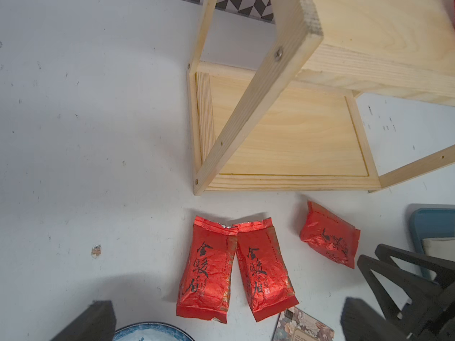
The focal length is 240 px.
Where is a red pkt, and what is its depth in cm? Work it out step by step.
Position in the image: (204, 286)
Edges: (186, 266), (231, 272)
Span in the image = √((231 − 186)² + (272 − 266)²) = 45 px
Physical span ≈ 5.0 cm
Distance = focal length × physical span / span in the image = 240 × 5.0 / 45 = 26.7 cm
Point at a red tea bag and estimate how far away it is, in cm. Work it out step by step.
Position in the image: (329, 235)
Edges: (319, 252), (341, 218)
Span in the image = √((341 − 319)² + (252 − 218)²) = 40 px
Physical span ≈ 5.6 cm
Distance = focal length × physical span / span in the image = 240 × 5.6 / 40 = 33.6 cm
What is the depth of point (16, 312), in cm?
22.0
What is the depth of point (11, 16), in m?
0.31
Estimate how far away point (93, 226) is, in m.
0.26
